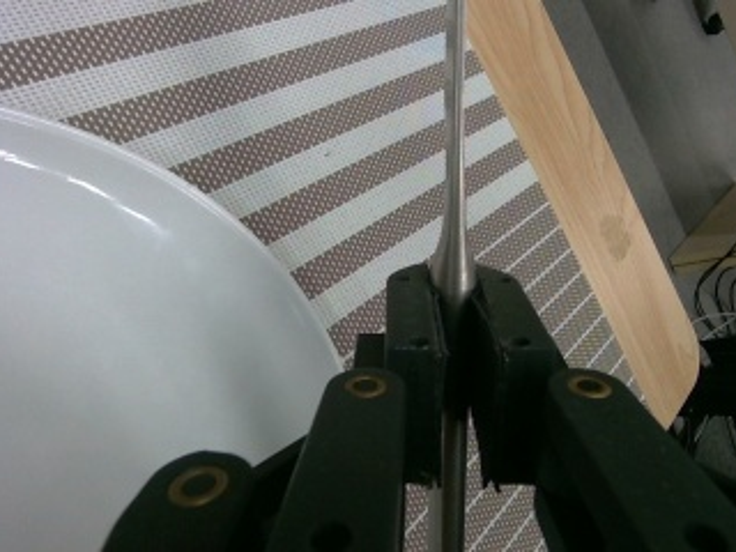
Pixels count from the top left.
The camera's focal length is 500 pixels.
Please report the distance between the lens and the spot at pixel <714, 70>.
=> 64.0 in
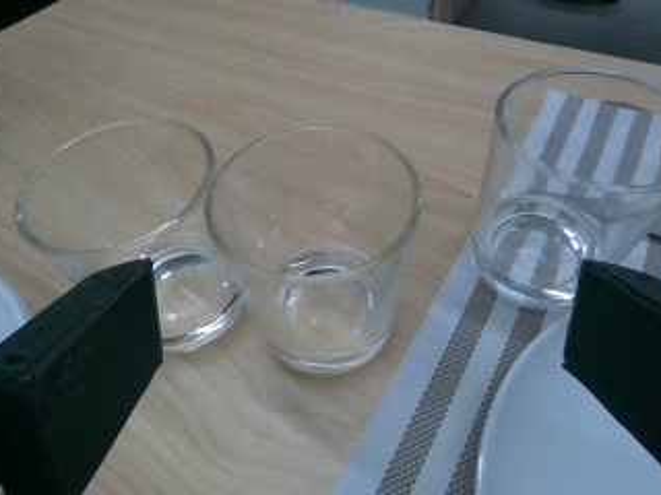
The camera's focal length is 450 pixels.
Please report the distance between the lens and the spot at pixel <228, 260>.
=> 5.4 in
